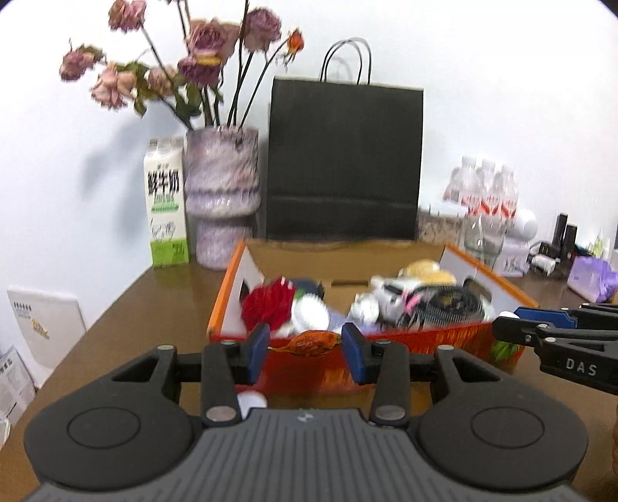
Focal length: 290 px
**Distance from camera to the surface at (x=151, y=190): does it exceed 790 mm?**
No.

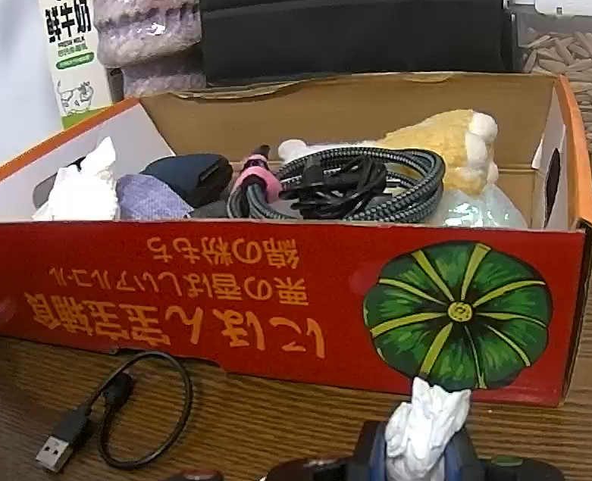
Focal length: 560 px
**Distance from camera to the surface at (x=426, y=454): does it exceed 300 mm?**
No.

